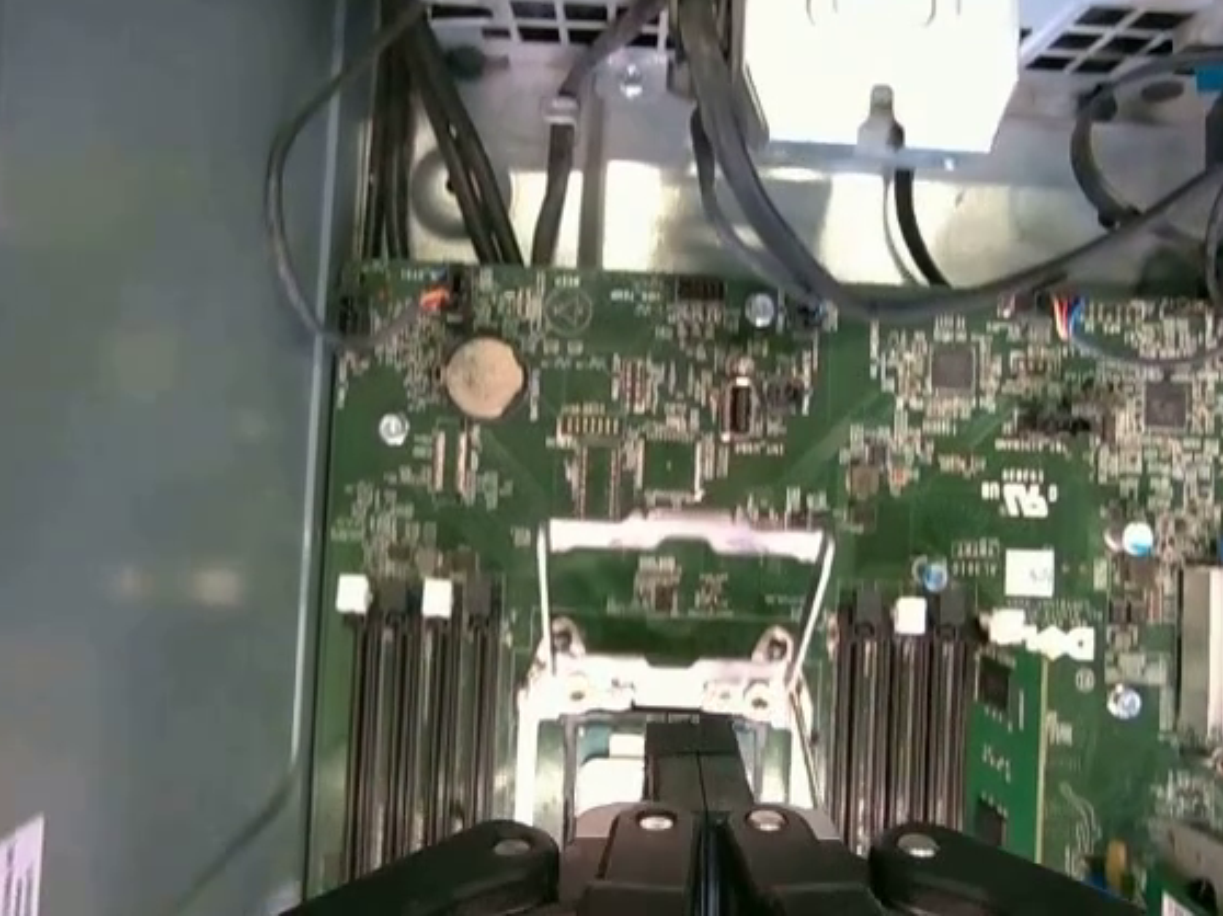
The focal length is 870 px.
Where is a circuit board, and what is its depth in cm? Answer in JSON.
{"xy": [678, 472], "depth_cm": 22.8}
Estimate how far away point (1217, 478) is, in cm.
23.0
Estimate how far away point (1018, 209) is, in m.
0.246
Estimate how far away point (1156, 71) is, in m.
0.222
